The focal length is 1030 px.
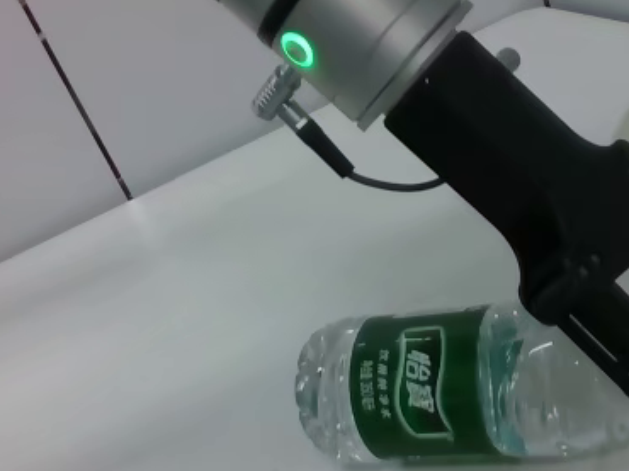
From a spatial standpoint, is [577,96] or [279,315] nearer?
[279,315]

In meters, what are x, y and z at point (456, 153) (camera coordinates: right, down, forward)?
(0.044, -0.026, 0.321)

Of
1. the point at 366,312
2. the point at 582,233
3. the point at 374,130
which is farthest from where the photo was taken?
the point at 374,130

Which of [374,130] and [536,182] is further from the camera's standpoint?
[374,130]

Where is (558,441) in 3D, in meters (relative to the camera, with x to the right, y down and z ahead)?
(0.089, 0.075, 0.369)

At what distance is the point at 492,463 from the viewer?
0.40 m

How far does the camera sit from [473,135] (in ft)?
1.03

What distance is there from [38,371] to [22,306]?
0.11 metres

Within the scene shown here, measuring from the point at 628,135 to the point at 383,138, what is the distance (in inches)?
11.40

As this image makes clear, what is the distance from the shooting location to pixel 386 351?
39.2 centimetres

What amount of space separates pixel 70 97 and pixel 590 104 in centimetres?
39.7

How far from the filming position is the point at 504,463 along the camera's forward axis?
0.40m

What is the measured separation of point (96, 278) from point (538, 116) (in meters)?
0.47

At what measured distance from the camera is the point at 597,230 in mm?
313

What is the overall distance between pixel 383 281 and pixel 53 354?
21.7 cm

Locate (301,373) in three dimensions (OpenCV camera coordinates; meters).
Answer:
(-0.005, 0.057, 0.423)

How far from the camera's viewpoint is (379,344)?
0.40 metres

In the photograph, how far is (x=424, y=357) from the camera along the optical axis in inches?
15.05

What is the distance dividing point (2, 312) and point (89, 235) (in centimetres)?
10.0

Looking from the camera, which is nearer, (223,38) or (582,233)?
(582,233)

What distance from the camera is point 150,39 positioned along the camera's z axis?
2.718 feet

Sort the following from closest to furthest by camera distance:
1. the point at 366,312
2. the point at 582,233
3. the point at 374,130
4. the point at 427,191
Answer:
1. the point at 582,233
2. the point at 366,312
3. the point at 427,191
4. the point at 374,130

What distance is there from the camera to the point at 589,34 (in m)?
0.79
